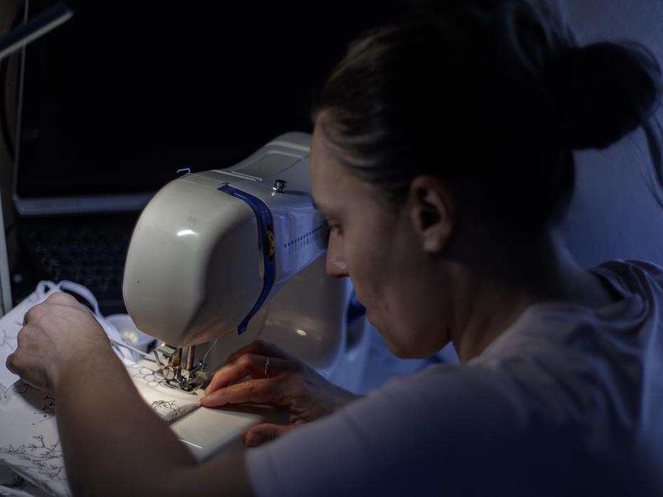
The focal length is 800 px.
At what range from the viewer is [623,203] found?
1309mm

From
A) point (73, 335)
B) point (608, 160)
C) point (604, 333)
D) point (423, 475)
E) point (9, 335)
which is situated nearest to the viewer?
point (423, 475)

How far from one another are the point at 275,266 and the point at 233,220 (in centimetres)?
10

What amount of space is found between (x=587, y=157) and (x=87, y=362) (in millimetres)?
899

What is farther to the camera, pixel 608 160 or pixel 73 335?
pixel 608 160

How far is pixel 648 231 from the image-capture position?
1.31 meters

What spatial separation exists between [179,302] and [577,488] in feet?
1.20

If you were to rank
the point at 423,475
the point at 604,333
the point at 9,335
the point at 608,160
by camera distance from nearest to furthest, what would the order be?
the point at 423,475, the point at 604,333, the point at 9,335, the point at 608,160

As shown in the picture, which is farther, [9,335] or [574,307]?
[9,335]

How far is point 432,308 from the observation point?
661mm

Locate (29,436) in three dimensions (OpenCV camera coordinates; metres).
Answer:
(-0.28, 0.18, 0.77)

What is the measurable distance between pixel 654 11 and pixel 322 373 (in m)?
0.72

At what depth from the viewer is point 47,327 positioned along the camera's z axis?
775mm

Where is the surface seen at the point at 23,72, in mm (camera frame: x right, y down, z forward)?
(-478, -273, 1264)

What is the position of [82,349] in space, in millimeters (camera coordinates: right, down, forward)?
(-220, 89, 720)

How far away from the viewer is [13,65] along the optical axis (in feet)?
4.25

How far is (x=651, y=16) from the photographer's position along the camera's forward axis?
3.88ft

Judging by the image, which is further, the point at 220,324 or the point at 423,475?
the point at 220,324

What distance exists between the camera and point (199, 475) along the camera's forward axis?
527 millimetres

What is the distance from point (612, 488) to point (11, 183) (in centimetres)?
115

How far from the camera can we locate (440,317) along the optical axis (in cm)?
67

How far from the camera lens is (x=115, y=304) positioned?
1210 mm

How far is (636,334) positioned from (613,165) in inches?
28.3
